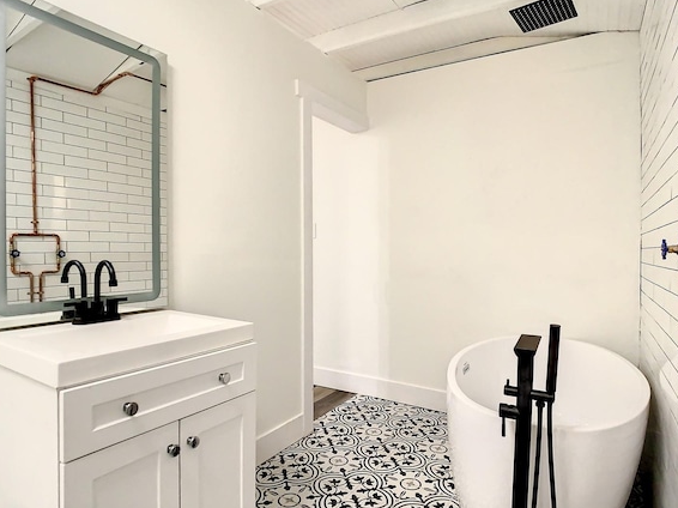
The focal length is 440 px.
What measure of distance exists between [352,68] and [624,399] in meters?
2.76

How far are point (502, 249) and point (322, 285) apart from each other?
1.54 metres

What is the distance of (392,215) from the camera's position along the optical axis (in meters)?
3.39

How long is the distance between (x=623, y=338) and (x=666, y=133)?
1334 mm

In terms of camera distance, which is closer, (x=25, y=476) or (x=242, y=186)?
(x=25, y=476)

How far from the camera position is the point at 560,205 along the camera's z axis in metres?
2.78

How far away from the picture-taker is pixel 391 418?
3.02 meters

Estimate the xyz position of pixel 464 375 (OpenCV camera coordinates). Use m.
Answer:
(0.65, 0.63, 2.26)

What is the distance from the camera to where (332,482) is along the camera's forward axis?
2193mm

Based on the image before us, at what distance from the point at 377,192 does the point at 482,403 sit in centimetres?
172

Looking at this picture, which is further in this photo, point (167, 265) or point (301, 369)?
point (301, 369)

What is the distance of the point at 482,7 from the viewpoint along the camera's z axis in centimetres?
242

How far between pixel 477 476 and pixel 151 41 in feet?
7.03

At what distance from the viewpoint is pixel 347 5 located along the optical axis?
8.33 feet

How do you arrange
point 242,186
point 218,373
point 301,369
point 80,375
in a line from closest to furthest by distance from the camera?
point 80,375 < point 218,373 < point 242,186 < point 301,369

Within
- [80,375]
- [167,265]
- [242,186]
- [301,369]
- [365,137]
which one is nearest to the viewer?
[80,375]

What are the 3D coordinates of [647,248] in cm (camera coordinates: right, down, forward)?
(161, -3, 229)

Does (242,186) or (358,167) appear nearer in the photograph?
(242,186)

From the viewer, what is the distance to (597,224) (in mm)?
2673

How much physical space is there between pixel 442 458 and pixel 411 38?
262cm

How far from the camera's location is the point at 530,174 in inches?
113

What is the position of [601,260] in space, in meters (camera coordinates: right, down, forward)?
(1.59, 0.04, 2.66)

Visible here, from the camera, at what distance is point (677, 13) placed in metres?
1.58
